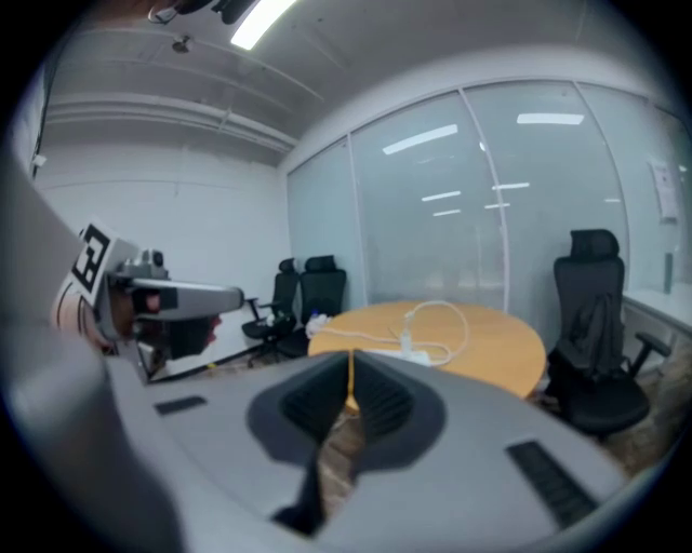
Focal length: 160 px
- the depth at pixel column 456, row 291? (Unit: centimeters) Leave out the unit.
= 101
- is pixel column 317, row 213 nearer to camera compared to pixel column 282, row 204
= Yes.
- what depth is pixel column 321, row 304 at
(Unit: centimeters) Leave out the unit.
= 153
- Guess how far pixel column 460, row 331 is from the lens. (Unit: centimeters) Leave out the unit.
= 60
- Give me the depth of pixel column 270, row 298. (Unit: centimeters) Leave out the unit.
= 200
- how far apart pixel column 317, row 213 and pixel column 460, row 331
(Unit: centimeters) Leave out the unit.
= 166
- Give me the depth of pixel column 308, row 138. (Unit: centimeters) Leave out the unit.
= 168
